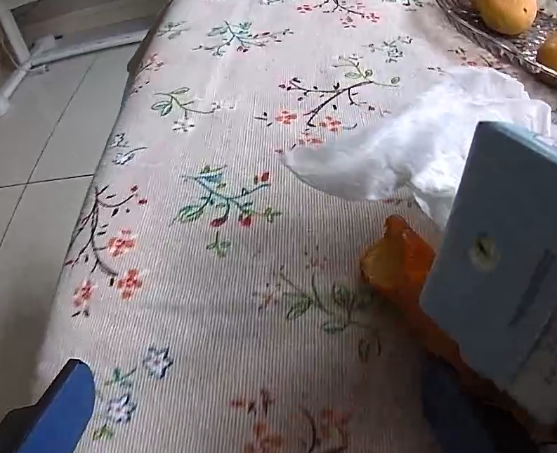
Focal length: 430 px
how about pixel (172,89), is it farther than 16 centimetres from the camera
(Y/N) Y.
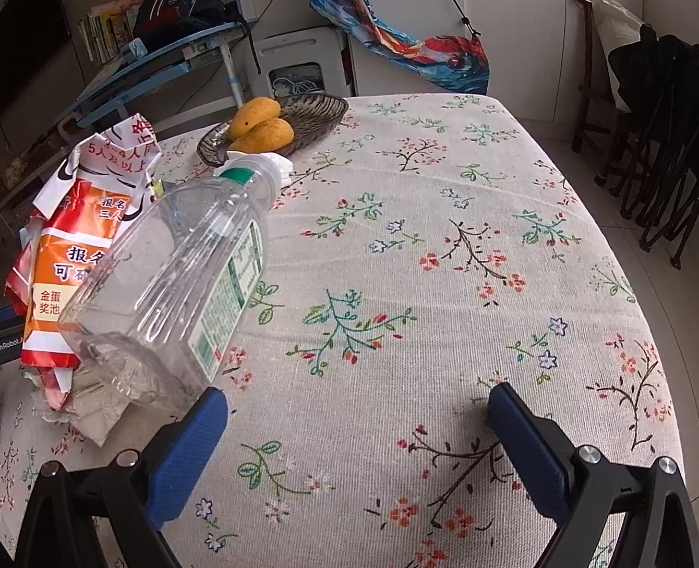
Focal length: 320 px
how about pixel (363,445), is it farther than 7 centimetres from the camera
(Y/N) Y.
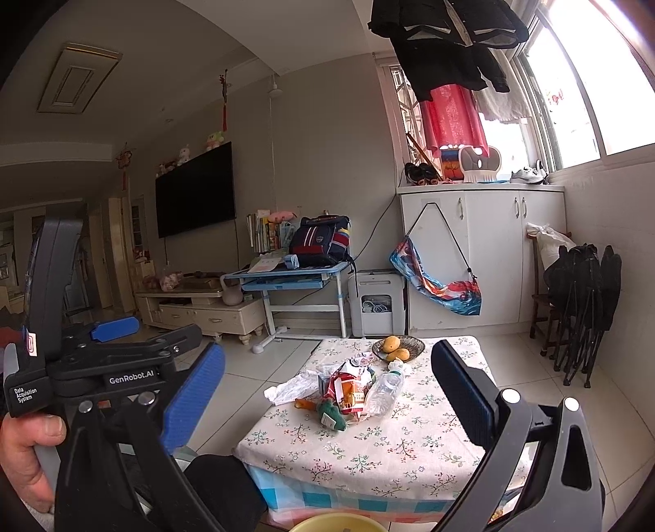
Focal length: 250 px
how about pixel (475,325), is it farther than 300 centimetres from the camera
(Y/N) N.
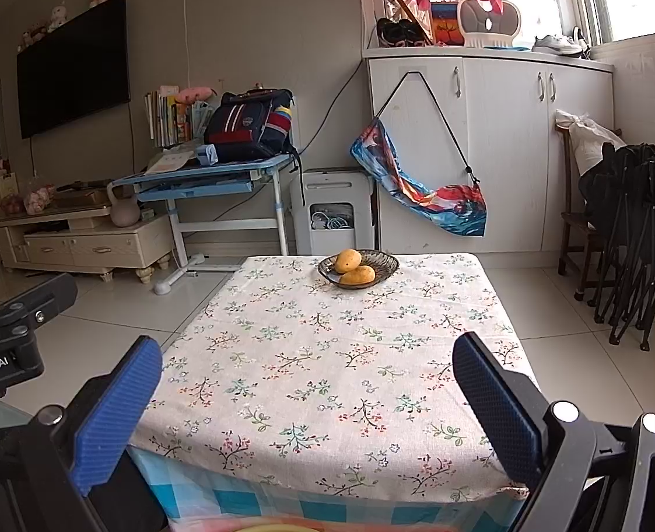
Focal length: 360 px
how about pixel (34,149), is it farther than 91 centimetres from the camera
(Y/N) Y.
